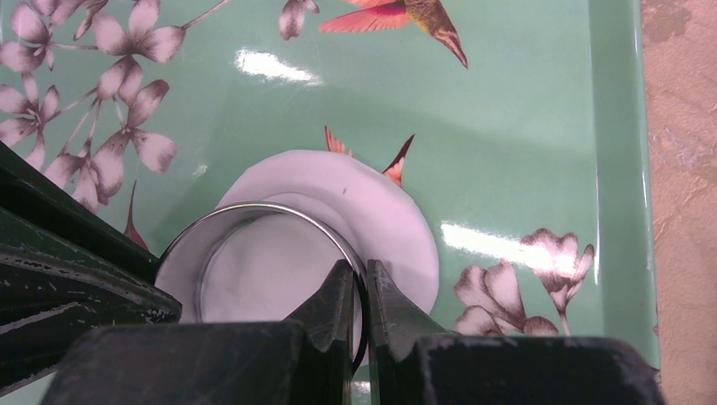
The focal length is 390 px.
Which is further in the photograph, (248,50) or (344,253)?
(248,50)

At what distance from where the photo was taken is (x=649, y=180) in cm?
15.6

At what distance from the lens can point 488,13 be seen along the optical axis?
0.552 feet

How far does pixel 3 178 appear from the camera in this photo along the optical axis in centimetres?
10.8

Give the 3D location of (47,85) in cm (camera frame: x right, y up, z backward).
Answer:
(-15.6, 5.9, -19.5)

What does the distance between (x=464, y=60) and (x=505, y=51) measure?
0.059 ft

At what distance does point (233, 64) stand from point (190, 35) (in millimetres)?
28

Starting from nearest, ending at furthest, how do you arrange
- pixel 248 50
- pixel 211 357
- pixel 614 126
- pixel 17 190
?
pixel 211 357 → pixel 17 190 → pixel 614 126 → pixel 248 50

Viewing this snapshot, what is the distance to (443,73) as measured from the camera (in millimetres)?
169

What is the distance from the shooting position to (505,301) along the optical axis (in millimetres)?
158

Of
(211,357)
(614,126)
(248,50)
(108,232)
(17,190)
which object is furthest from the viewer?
(248,50)

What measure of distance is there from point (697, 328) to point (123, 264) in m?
0.224

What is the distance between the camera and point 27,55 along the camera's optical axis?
0.198 m

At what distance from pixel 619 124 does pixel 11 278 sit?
0.212 m

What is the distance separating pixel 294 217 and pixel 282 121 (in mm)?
46

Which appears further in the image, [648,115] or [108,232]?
[648,115]

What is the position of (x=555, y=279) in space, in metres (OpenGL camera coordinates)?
(0.081, -0.032, -0.156)

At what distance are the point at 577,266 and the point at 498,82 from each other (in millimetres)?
84

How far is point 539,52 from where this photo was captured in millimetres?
164

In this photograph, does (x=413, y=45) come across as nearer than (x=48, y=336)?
No

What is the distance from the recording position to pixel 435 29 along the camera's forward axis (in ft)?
0.560

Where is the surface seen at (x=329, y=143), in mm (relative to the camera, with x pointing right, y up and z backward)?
(-13, 26, -173)

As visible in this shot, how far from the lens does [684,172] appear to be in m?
0.156
